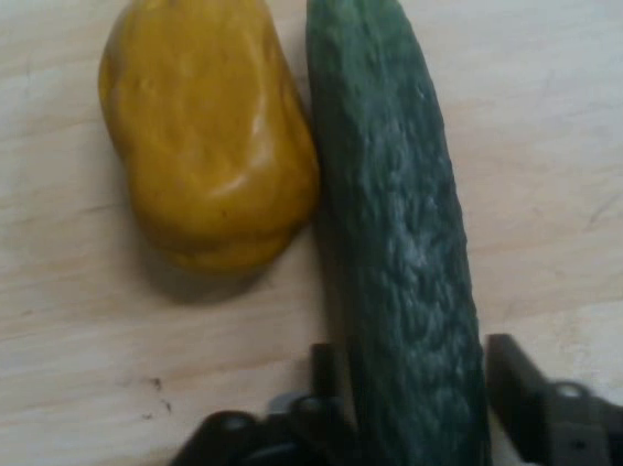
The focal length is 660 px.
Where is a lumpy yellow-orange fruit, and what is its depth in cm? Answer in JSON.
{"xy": [204, 115], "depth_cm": 17.4}
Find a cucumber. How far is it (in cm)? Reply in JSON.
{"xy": [393, 231], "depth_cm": 16.6}
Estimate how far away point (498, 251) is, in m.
0.209
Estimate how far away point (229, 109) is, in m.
0.174
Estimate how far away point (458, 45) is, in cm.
22.4
